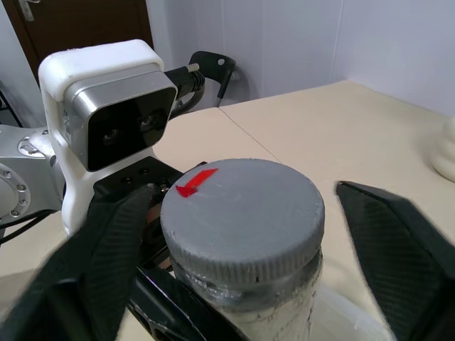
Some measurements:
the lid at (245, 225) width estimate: 4.7 cm
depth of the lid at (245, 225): 7.4 cm
